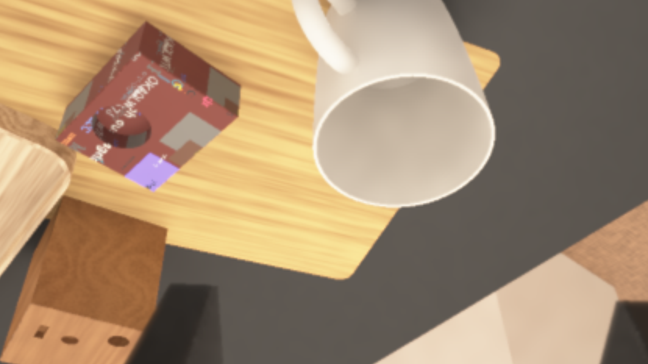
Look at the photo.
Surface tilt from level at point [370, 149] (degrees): 86
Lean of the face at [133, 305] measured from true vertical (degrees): 0
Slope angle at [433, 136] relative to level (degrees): 86
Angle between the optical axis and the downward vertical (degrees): 46
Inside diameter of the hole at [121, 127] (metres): 0.029
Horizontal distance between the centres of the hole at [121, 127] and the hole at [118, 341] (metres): 0.117
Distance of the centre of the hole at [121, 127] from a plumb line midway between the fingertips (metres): 0.183
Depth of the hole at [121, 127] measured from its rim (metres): 0.010
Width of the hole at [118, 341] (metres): 0.012
